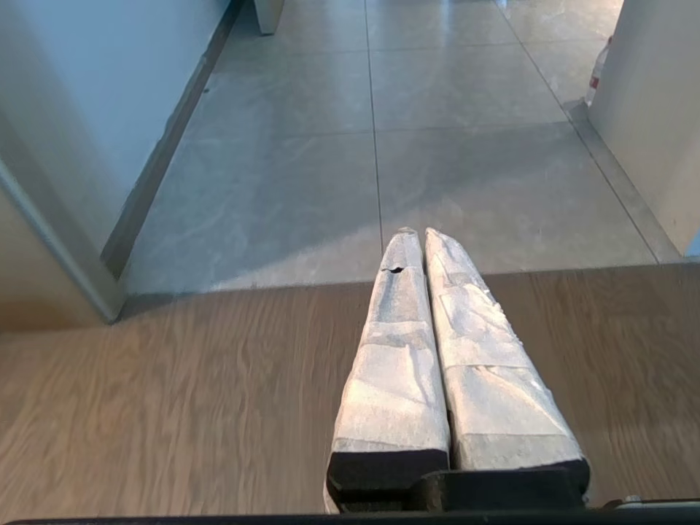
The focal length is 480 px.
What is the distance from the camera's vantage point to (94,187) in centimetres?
103.2

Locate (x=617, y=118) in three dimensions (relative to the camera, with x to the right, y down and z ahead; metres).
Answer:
(0.728, -0.391, 1.233)

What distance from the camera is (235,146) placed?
4.692ft

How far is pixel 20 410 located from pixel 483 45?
185.5 cm

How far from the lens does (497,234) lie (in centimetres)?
108.8

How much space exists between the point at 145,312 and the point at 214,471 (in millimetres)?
392

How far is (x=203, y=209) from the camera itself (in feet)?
4.029

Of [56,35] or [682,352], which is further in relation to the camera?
[56,35]

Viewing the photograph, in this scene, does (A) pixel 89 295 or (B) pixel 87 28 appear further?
(B) pixel 87 28

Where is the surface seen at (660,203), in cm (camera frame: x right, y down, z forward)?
(73.5, -13.9, 106.5)

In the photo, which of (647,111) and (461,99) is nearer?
(647,111)

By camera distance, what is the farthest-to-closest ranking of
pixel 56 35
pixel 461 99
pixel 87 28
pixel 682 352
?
pixel 461 99 → pixel 87 28 → pixel 56 35 → pixel 682 352

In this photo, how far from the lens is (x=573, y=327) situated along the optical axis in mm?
892

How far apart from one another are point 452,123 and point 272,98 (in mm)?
624

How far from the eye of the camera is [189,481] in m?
0.752

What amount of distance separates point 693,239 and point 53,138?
1.302m

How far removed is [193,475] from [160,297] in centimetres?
40.7

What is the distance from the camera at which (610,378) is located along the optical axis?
0.810 metres

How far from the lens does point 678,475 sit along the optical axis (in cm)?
69.0

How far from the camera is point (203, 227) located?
46.37 inches

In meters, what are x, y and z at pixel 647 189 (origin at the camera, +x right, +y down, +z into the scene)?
(0.733, -0.180, 1.110)

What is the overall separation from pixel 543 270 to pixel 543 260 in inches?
1.23

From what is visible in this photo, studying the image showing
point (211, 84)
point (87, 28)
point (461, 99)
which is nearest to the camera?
point (87, 28)
